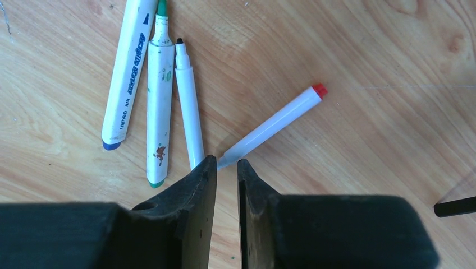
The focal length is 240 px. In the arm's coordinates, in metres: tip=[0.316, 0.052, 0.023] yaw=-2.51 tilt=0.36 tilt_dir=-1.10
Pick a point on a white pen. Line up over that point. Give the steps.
White pen: at (161, 46)
Where the gripper would land: (225, 155)
Gap right in the picture ≈ -0.028 m
Gap up in the picture ≈ 0.070 m
Picture right, in the arm's axes = (cos(yaw), sin(yaw)) = (cos(-2.51), sin(-2.51)) = (-0.807, -0.590)
Picture up, in the arm's axes = (-sin(yaw), cos(yaw)) = (0.590, -0.807)
Move = gap right × picture right + gap up × picture up = -0.028 × (-0.807, -0.590) + 0.070 × (0.590, -0.807) = (0.064, -0.040) m
Goal = tip + move = (0.316, 0.052) + (0.064, -0.040) = (0.380, 0.012) m
Distance to move = √(0.064² + (-0.040)²) = 0.075 m
Already lined up (within 0.02 m)? 0.075 ≥ 0.02, so no
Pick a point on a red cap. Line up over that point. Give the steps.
Red cap: at (319, 89)
Where the gripper would land: (225, 155)
Gap right in the picture ≈ 0.053 m
Gap up in the picture ≈ 0.044 m
Picture right, in the arm's axes = (cos(yaw), sin(yaw)) = (cos(-2.51), sin(-2.51)) = (-0.807, -0.590)
Picture up, in the arm's axes = (-sin(yaw), cos(yaw)) = (0.590, -0.807)
Move = gap right × picture right + gap up × picture up = 0.053 × (-0.807, -0.590) + 0.044 × (0.590, -0.807) = (-0.017, -0.067) m
Goal = tip + move = (0.316, 0.052) + (-0.017, -0.067) = (0.299, -0.015) m
Distance to move = √((-0.017)² + (-0.067)²) = 0.069 m
Already lined up (within 0.02 m)? 0.069 ≥ 0.02, so no
